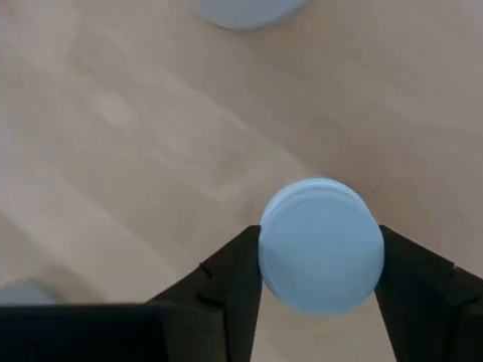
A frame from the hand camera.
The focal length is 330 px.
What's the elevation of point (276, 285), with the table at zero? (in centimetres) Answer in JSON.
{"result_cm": 8.8}
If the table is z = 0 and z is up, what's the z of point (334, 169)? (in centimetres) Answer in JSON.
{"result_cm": 0.0}
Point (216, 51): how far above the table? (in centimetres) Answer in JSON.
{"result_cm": 0.0}
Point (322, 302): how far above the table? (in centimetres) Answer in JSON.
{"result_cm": 8.6}
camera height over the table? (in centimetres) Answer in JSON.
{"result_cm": 17.3}
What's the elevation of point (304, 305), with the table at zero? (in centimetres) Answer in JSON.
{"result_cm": 8.7}
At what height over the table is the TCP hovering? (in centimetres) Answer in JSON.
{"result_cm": 6.5}
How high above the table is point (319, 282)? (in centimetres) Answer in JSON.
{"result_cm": 8.6}
